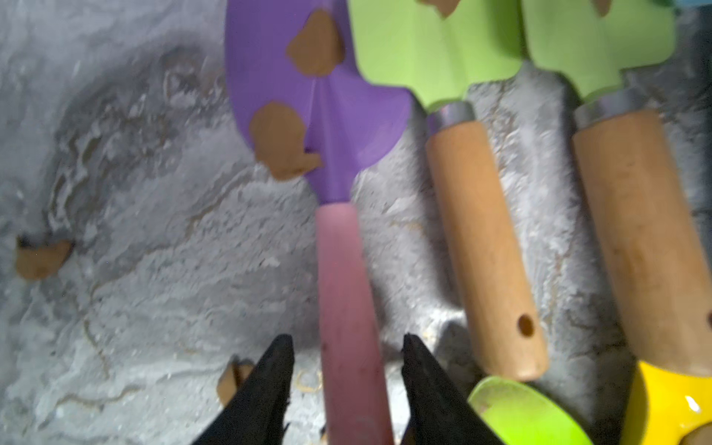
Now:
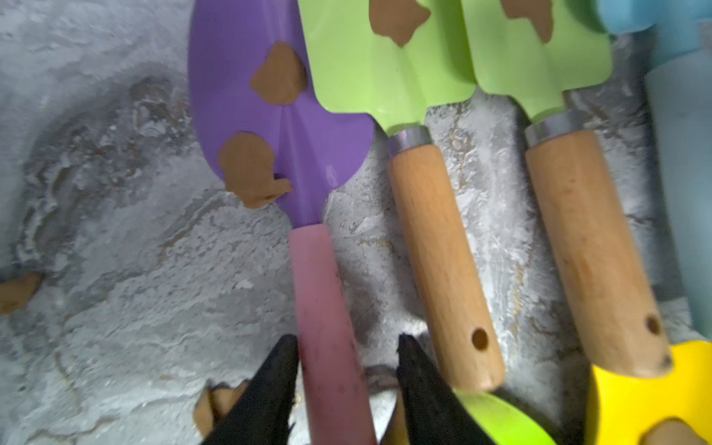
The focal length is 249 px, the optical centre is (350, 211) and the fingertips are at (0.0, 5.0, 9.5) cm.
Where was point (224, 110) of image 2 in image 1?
[258, 80]
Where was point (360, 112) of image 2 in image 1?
[401, 84]
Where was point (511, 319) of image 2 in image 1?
[546, 310]
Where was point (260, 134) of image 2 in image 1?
[292, 105]
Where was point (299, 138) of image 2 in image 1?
[332, 112]
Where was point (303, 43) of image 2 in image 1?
[345, 9]
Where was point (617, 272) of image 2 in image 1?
[677, 263]
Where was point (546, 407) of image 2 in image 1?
[578, 403]
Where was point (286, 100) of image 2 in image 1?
[321, 71]
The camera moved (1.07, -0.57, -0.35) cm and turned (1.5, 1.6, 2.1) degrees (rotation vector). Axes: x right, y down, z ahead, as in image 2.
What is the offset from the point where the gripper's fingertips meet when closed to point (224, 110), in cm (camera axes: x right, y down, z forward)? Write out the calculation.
In image 1: (258, 80)
Lens distortion: small
With the camera's turn undone = (258, 80) rotated by (-1.5, -1.6, -2.1) degrees = (247, 90)
Parallax in x = 247 - 224 = 23 px
Pixels from centre = 247 - 350 = -103 px
Depth = (focal length * move right - pixels from centre * move ahead) / parallax = (249 * 1.07 - (-103) * (-0.35)) / 23 = (266.43 - 36.05) / 23 = 230.38 / 23 = 10.0 cm
Right of the camera ~ -5.1 cm
Down from the camera ~ -3.8 cm
From the fingertips = (right, down, depth) - fingertips = (-5.1, -3.8, 10.0) - (0.0, 5.0, 9.5) = (-5.1, -8.8, 0.5) cm
If I closed now, would that point be between the fingertips? no
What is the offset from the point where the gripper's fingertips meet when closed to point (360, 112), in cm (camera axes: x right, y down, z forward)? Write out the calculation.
In image 1: (401, 84)
Lens distortion: small
With the camera's turn undone = (401, 84) rotated by (-1.5, -1.6, -2.1) degrees = (389, 91)
Parallax in x = 389 - 360 = 29 px
Pixels from centre = 389 - 350 = 39 px
Depth = (focal length * move right - pixels from centre * move ahead) / parallax = (249 * 1.07 - 39 * (-0.35)) / 29 = (266.43 - (-13.65)) / 29 = 280.08 / 29 = 9.7 cm
Right of the camera ~ 0.4 cm
Down from the camera ~ -3.6 cm
From the fingertips = (right, down, depth) - fingertips = (0.4, -3.6, 9.7) - (0.0, 5.0, 9.5) = (0.4, -8.6, 0.2) cm
If I closed now, would that point be between the fingertips? no
